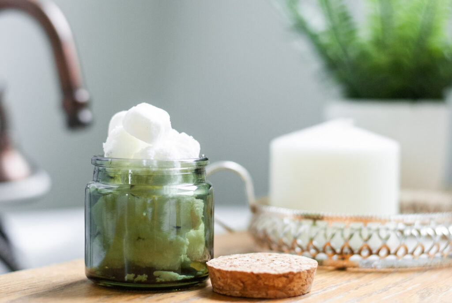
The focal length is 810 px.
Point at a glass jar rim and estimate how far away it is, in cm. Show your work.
Pixel: (148, 163)
Opposite edges: (91, 162), (208, 163)
Size in pixels = √((208 - 91)² + (163 - 162)²) = 117 px
True size ≈ 6.8 cm
Depth = focal length · true size / size in pixels = 810 · 6.8 / 117 = 47.1 cm
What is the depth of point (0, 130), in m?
0.680
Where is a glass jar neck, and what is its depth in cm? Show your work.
Pixel: (149, 171)
Opposite edges: (94, 170), (205, 171)
Size in pixels = √((205 - 94)² + (171 - 170)²) = 111 px
True size ≈ 6.5 cm
Depth = focal length · true size / size in pixels = 810 · 6.5 / 111 = 47.4 cm
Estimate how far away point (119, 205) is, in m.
0.461
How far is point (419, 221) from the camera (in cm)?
56.3
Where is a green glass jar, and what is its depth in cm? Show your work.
Pixel: (148, 223)
Opposite edges: (122, 286), (176, 160)
Size in pixels = √((176 - 122)² + (286 - 160)²) = 137 px
True size ≈ 7.9 cm
Depth = focal length · true size / size in pixels = 810 · 7.9 / 137 = 46.7 cm
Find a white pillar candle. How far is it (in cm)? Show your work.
Pixel: (335, 170)
Opposite edges: (270, 165), (398, 175)
Size in pixels = √((398 - 270)² + (175 - 165)²) = 128 px
True size ≈ 9.5 cm
Depth = focal length · true size / size in pixels = 810 · 9.5 / 128 = 60.1 cm
